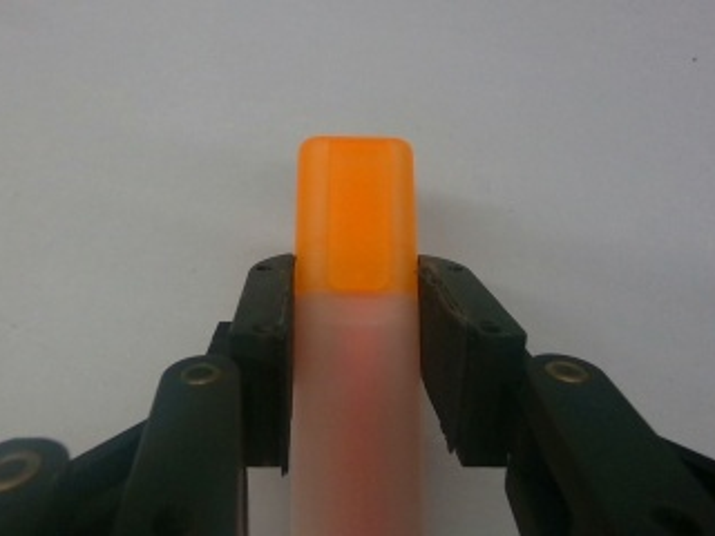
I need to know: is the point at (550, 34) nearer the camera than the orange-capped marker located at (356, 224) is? No
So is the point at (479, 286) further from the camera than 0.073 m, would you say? Yes
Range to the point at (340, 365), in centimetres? 9.0 cm
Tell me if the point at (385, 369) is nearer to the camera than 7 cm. No
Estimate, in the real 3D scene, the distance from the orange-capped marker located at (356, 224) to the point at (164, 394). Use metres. 0.050 m
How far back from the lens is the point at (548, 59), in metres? 0.176 m
